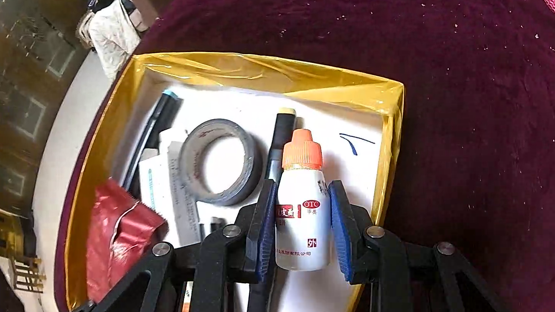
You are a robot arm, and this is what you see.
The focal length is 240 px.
**Question:** How far is the orange cap from where the picture was taken in centimeters?
**Answer:** Somewhere near 11.6 cm.

**Question:** How far is the tape roll from where the picture was taken in centimeters?
**Answer:** Somewhere near 15.6 cm.

**Question:** Measure the width of the orange cap from the image. Use centimeters.
**Answer:** Roughly 1.9 cm.

